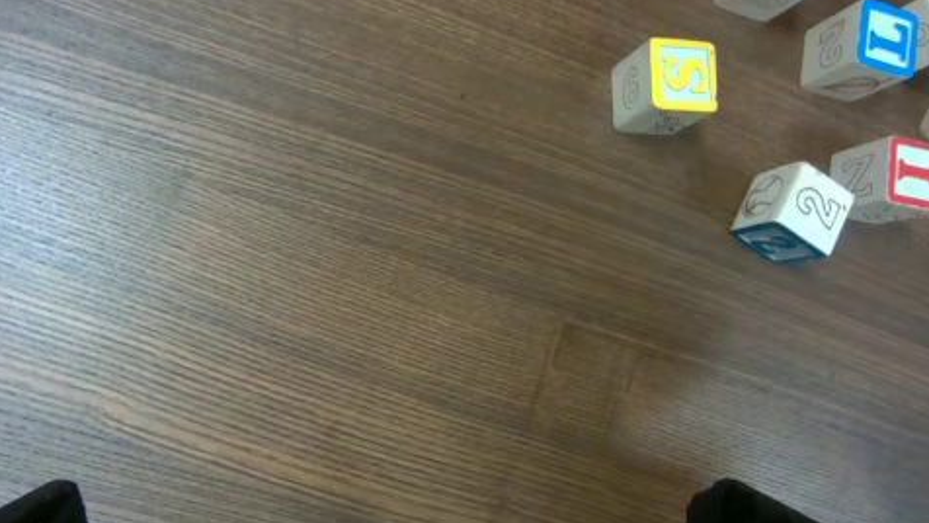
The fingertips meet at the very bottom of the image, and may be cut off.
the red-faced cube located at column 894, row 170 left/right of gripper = Right
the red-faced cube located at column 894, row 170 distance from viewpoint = 27.1 centimetres
